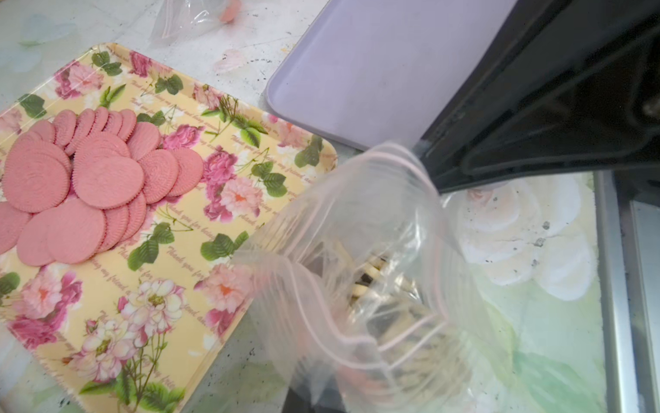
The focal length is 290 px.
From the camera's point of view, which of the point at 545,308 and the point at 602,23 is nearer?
the point at 602,23

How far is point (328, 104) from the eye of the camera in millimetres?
270

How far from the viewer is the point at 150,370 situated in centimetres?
16.9

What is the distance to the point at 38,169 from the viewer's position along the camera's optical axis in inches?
8.58

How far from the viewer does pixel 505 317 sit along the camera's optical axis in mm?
186

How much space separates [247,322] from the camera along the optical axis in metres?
0.184

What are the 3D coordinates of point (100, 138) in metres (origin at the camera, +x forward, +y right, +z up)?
(0.224, -0.185, 0.051)

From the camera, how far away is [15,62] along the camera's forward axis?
0.315 m

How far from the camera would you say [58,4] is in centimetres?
36.9

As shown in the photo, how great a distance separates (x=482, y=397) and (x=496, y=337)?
3.3 cm

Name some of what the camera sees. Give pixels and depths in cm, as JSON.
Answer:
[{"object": "pink discs", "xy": [89, 173], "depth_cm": 20.7}]

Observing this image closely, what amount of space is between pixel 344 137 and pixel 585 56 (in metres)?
0.176

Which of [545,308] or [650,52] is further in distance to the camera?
[545,308]

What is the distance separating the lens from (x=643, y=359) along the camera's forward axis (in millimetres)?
175

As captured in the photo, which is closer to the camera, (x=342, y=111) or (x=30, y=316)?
(x=30, y=316)

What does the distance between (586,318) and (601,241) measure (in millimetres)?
56

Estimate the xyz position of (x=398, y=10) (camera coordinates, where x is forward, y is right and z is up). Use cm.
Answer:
(33.9, 7.8, 21.0)

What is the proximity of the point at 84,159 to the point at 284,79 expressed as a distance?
0.592 ft
